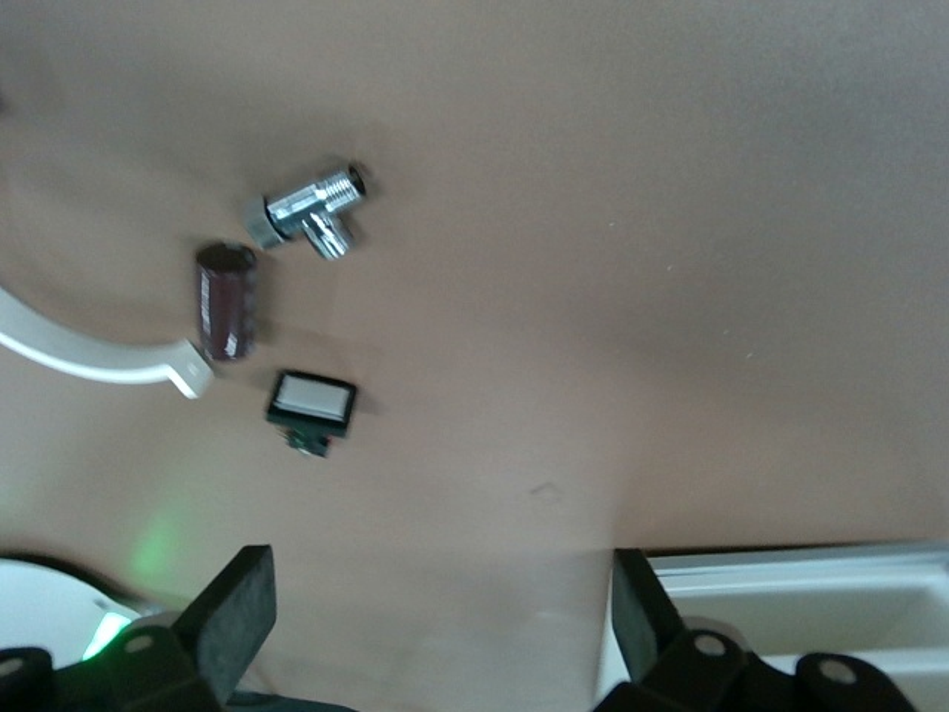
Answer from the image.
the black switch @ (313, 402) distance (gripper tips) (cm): 20.3
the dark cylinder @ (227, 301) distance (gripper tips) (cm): 19.7
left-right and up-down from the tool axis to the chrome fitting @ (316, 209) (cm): left: 6.5, up: 12.3
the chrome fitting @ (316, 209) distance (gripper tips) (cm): 17.9
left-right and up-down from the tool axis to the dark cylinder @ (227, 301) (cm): left: 11.8, up: 8.2
